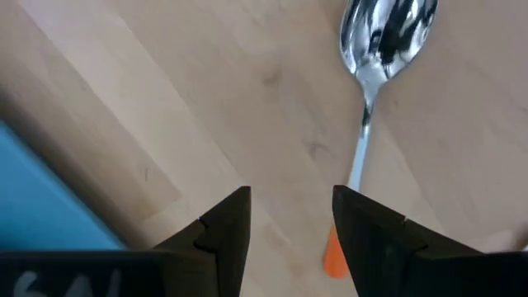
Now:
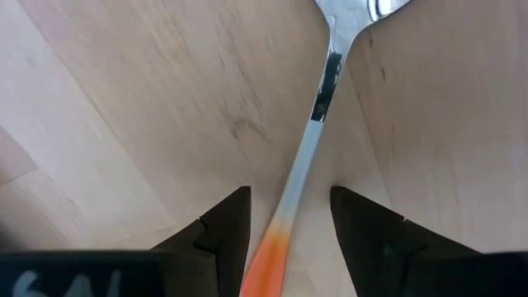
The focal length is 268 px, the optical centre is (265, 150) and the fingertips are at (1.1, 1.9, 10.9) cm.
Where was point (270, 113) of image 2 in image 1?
[331, 137]
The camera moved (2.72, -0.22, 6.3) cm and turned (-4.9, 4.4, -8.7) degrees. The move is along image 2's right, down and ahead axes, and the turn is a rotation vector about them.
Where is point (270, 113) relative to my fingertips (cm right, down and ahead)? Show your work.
In image 1: (331, 137)
Lens distortion: small
Without the rotation = (331, 137) rotated by (4.9, -4.4, 8.7) degrees = (313, 123)
Parallax in x = 313 - 270 = 43 px
Pixels from centre = 313 - 265 = 48 px
Depth = (focal length × move right - pixels from centre × move ahead) / parallax = (268 × 2.72 - 48 × 6.3) / 43 = (728.96 - 302.4) / 43 = 426.56 / 43 = 9.9 cm
Right of the camera = (x - centre x) × depth / focal length = (270 - 265) × 9.9 / 268 = 0.2 cm
Down from the camera = (y - centre y) × depth / focal length = (113 - 150) × 9.9 / 268 = -1.4 cm
Offset = (right, down, depth) - fingertips = (0.2, -1.4, 9.9) - (1.1, 1.9, 10.9) = (-0.9, -3.3, -1.0) cm
Between the fingers? no
